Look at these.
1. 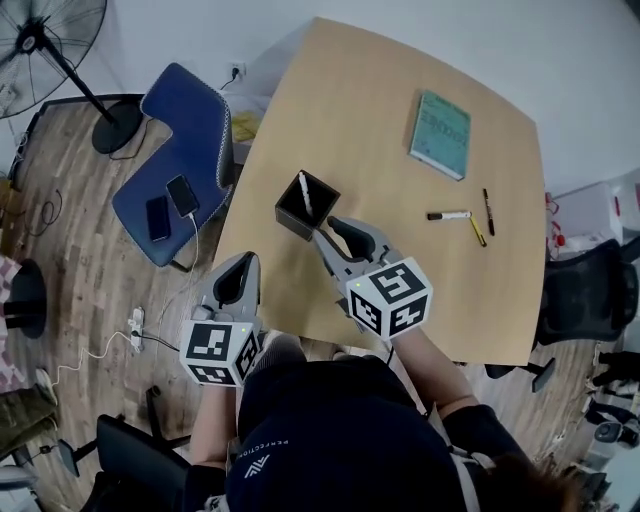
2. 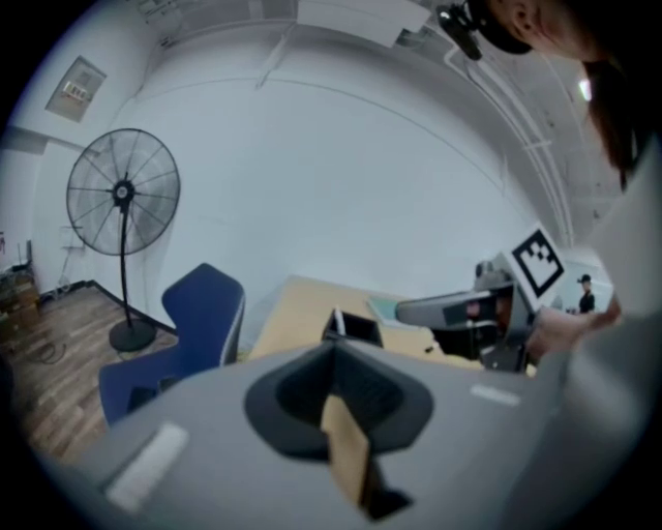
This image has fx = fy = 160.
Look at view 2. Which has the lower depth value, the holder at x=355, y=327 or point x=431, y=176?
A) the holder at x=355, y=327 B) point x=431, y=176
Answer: A)
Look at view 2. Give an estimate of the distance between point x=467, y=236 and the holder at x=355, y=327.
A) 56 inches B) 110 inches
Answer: A)
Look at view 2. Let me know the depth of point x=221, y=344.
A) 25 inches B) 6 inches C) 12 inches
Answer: C)
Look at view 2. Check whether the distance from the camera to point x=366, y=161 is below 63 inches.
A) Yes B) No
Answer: A)
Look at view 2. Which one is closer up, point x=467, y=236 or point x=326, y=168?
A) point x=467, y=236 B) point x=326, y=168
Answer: B)
